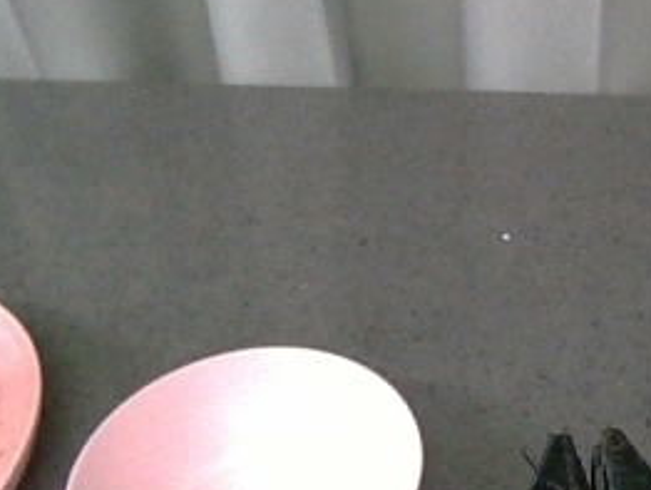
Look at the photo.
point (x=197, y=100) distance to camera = 0.71 metres
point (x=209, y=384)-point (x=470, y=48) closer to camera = point (x=209, y=384)
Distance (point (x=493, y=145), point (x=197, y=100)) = 0.22 metres
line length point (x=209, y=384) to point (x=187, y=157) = 0.26 metres
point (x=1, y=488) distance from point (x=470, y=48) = 0.42 metres
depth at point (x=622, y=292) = 0.48 metres
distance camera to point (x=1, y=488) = 0.41 metres
